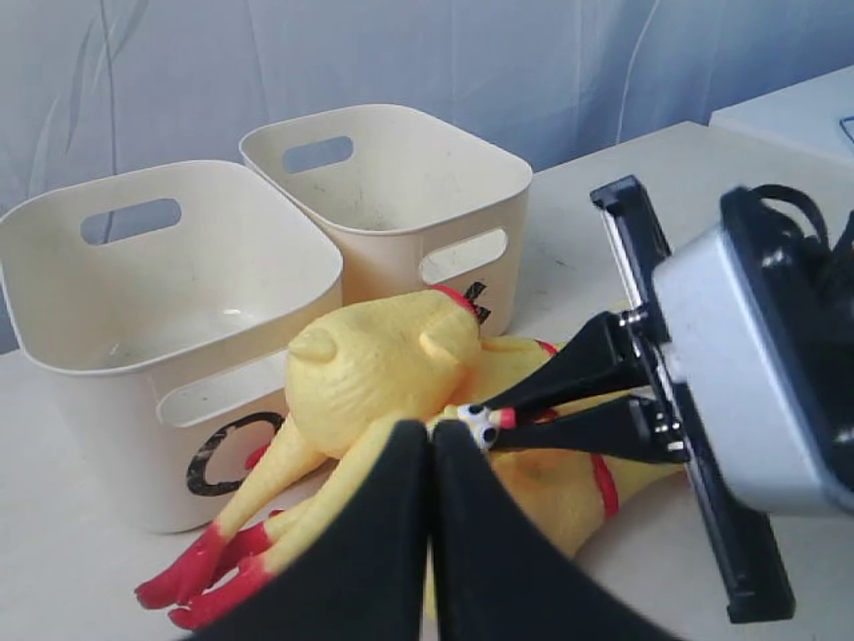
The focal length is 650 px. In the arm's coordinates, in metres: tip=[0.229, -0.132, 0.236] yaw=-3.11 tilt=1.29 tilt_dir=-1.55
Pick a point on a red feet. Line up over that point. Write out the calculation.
Red feet: at (184, 580)
Spot straight below the gripper: below the picture
Offset right in the picture ~ -0.105 m
Offset up in the picture ~ 0.086 m
Picture right, in the arm's axes = (cos(yaw), sin(yaw)) = (cos(-3.11), sin(-3.11)) = (-1.000, -0.032)
Picture up, in the arm's axes = (-sin(yaw), cos(yaw)) = (0.032, -1.000)
Move = offset right * picture right + offset up * picture up = -0.105 * (-1.000, -0.032) + 0.086 * (0.032, -1.000) = (0.108, -0.083) m
Target = tip + move = (0.229, -0.132) + (0.108, -0.083) = (0.337, -0.215) m
Length of the move = sqrt(0.108**2 + (-0.083)**2) = 0.136 m
Already lined up (within 0.02 m)? 0.136 >= 0.02, so no
